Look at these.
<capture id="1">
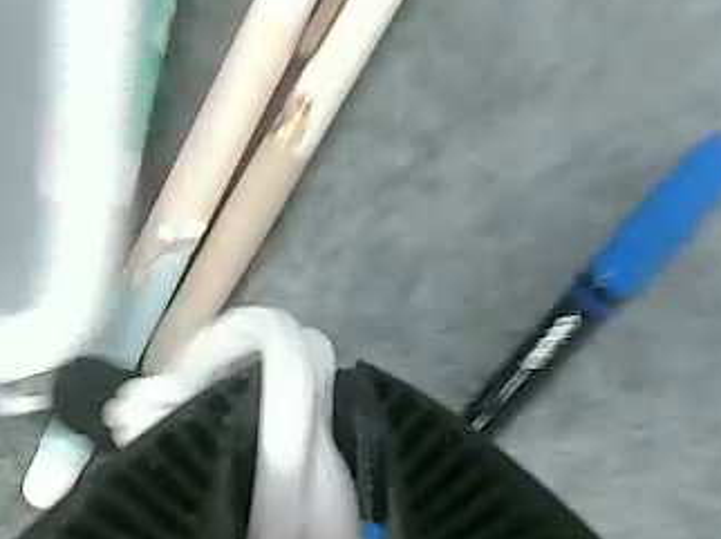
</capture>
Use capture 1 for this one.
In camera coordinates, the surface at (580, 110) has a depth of 212 millimetres.
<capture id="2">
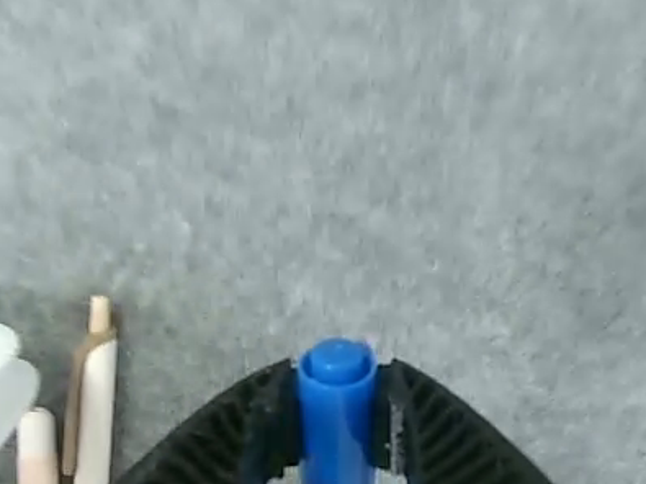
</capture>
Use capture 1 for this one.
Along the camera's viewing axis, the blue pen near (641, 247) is 216 millimetres out.
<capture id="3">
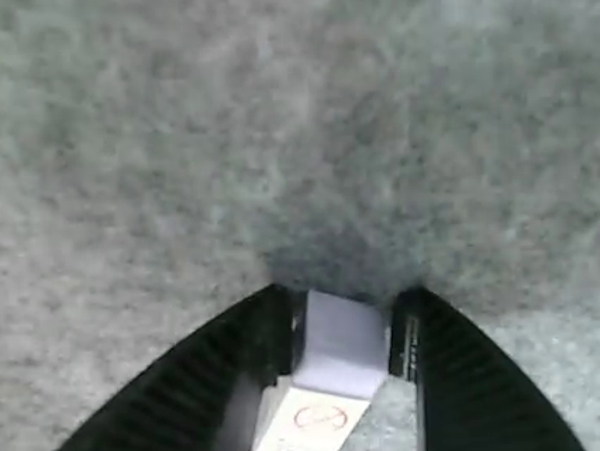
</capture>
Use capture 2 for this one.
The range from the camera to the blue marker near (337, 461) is 130 millimetres.
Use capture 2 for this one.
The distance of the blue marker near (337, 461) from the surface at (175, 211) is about 140 millimetres.
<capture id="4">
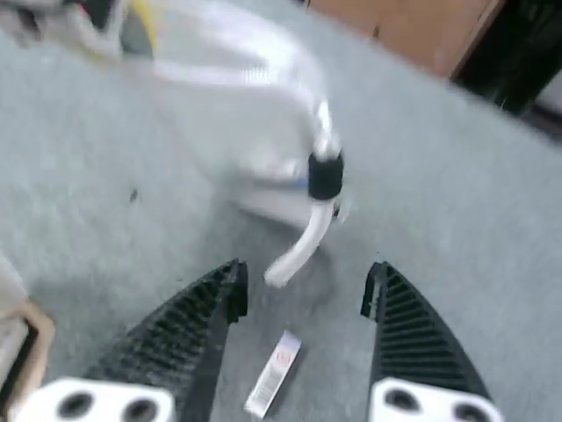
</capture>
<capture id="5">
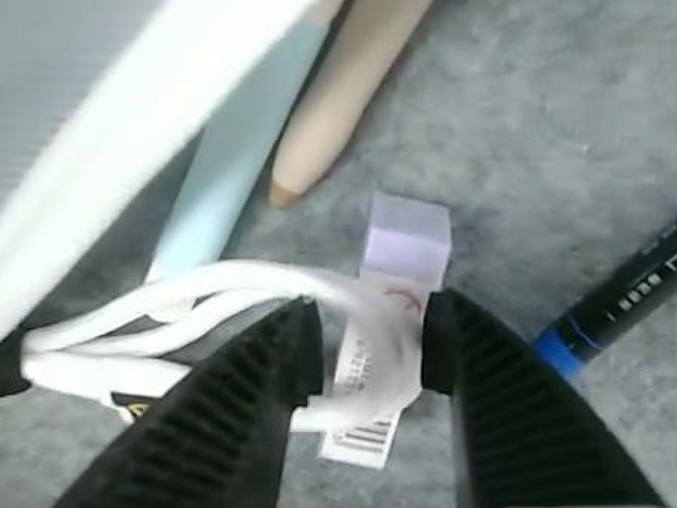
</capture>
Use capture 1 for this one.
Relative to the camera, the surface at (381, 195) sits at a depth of 219 millimetres.
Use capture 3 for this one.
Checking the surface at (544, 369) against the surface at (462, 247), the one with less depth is the surface at (462, 247).
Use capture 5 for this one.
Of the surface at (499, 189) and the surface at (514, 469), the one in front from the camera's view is the surface at (514, 469).
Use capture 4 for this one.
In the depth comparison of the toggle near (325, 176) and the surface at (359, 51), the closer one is the toggle near (325, 176).
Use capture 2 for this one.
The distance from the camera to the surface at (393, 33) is 243 millimetres.
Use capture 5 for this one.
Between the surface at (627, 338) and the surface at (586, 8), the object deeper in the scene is the surface at (627, 338).
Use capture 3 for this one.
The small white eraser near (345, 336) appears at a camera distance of 131 millimetres.
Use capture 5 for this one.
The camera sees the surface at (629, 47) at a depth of 113 millimetres.
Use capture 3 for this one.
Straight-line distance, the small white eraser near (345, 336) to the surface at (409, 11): 69 millimetres.
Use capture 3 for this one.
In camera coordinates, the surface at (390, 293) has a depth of 132 millimetres.
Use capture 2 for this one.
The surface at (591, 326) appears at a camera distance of 243 millimetres.
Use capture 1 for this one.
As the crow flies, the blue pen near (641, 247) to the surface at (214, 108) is 95 millimetres.
